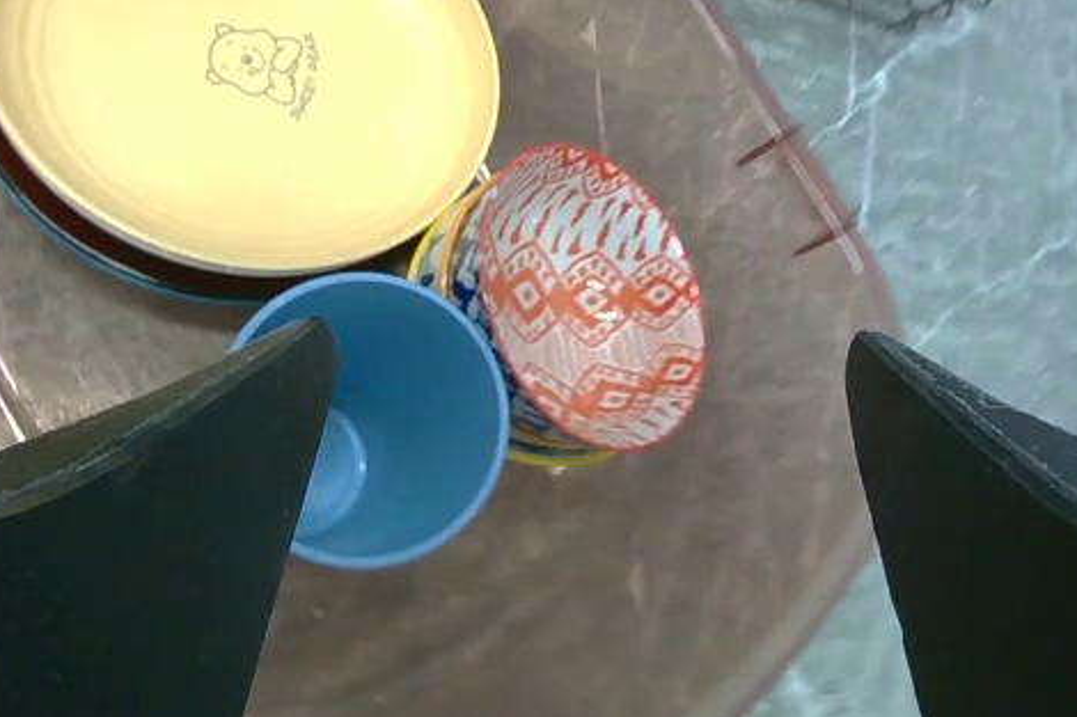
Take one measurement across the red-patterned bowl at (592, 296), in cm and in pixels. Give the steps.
Physical size ≈ 11.7 cm
Edges: (520, 156), (661, 438)
Apparent size = √((661 − 520)² + (438 − 156)²) = 315 px
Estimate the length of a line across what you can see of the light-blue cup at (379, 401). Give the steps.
Physical size ≈ 8.7 cm
Edges: (343, 275), (423, 555)
Apparent size = √((423 − 343)² + (555 − 275)²) = 291 px
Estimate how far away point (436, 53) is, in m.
0.412
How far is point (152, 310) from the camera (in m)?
0.365
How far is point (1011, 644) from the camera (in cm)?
8.6
